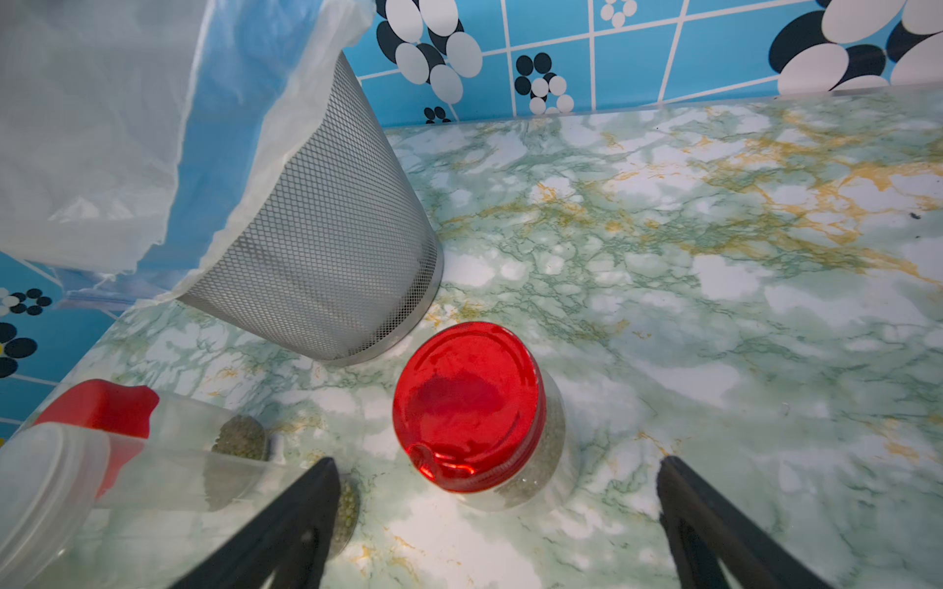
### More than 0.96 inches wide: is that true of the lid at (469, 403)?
Yes

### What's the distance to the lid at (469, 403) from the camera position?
5.2 inches

